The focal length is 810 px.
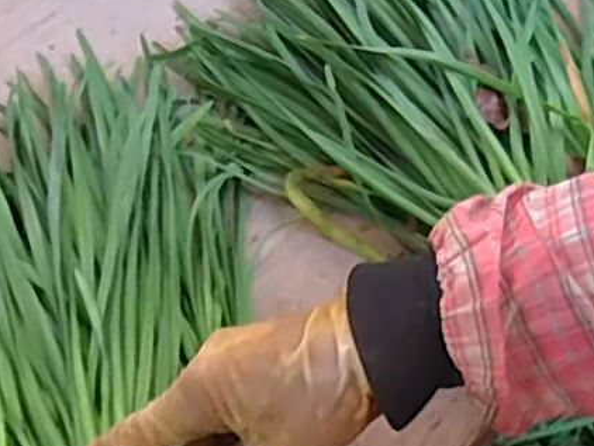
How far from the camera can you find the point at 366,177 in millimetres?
473

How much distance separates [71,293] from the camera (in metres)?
0.449

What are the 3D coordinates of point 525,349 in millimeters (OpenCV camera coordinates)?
(92, 51, 321)

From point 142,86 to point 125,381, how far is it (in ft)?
0.842

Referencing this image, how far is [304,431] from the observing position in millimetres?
338

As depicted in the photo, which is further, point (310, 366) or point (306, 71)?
point (306, 71)

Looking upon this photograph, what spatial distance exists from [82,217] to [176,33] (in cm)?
18.4

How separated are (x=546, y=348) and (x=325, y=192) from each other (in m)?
0.223

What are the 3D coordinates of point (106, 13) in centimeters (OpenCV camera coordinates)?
(-14.8, -16.5, 64.9)

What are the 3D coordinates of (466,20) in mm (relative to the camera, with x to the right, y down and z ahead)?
(110, -133, 511)

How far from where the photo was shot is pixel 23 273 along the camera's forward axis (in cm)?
46.5

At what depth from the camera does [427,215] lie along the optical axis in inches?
17.25

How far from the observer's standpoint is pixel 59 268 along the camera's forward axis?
1.525ft

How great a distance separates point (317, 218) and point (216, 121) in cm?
11.5

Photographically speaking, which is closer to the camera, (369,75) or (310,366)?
(310,366)

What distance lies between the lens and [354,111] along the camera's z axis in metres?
0.521

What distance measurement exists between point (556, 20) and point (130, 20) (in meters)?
0.325

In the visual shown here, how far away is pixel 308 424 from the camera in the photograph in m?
0.337

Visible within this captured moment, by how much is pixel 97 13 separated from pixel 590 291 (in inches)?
18.89

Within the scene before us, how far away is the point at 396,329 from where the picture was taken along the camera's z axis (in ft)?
1.065

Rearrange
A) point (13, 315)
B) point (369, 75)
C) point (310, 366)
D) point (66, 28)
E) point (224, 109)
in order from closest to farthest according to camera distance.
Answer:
1. point (310, 366)
2. point (13, 315)
3. point (369, 75)
4. point (224, 109)
5. point (66, 28)

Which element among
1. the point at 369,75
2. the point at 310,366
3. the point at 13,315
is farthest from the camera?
the point at 369,75

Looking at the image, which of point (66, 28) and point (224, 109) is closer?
point (224, 109)
